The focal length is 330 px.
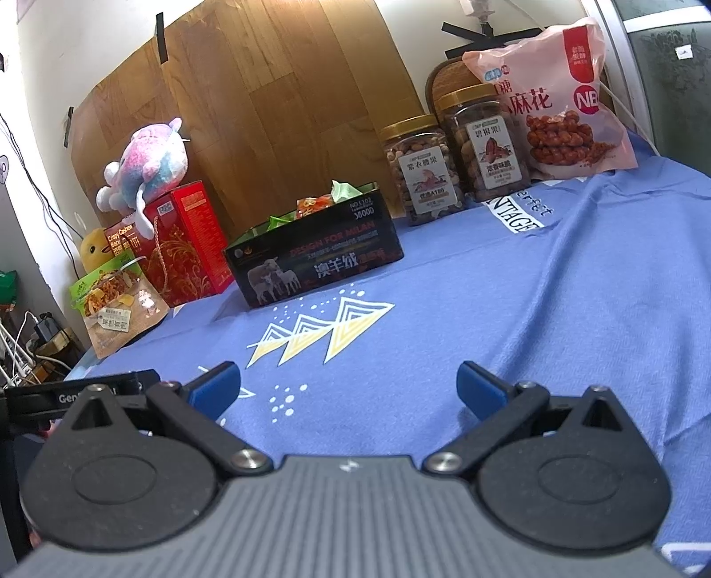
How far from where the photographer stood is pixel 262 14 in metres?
0.40

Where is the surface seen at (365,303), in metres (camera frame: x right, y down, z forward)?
(0.017, 0.018, 0.293)

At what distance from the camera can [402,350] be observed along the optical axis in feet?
0.71

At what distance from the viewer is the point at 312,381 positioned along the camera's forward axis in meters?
0.22

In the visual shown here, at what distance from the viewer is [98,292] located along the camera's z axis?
0.45 meters

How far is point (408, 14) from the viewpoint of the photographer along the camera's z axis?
1.310ft

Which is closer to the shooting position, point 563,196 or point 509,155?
point 563,196

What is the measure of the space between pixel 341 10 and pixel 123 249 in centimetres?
55.9

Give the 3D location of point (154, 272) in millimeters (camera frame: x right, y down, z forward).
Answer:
(-334, -20, 509)

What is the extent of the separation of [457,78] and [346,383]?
47.9 cm

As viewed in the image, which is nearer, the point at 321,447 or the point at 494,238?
the point at 321,447

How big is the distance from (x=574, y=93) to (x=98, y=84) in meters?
0.87

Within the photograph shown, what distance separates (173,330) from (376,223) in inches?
12.78

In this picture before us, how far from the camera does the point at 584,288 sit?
0.18 m

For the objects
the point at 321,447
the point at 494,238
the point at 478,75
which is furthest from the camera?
the point at 478,75

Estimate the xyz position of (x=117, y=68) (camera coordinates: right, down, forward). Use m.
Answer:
(-0.474, -0.448, 0.450)

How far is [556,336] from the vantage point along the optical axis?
16.4 cm

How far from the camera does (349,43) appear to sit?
42.7 centimetres

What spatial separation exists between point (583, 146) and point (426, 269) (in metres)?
0.30

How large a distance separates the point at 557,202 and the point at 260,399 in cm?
36.4

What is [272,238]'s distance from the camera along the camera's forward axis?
1.167 ft

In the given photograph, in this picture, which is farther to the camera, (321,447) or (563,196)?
(563,196)

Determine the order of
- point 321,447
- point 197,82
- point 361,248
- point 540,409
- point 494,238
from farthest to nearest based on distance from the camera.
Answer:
point 197,82 > point 361,248 > point 494,238 > point 321,447 > point 540,409
